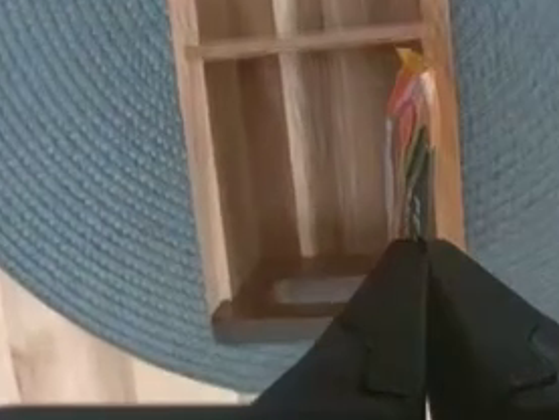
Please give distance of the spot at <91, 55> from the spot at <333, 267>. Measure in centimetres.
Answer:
Best guess: 11.8 centimetres.
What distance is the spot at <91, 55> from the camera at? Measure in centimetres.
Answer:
Maybe 24.6 centimetres.
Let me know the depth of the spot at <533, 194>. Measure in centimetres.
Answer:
Roughly 22.5 centimetres from the viewpoint.
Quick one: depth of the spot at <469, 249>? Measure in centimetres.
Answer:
The depth is 23.5 centimetres.
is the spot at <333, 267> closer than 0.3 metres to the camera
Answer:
yes
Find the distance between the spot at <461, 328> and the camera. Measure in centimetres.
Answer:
7.5 centimetres or so.
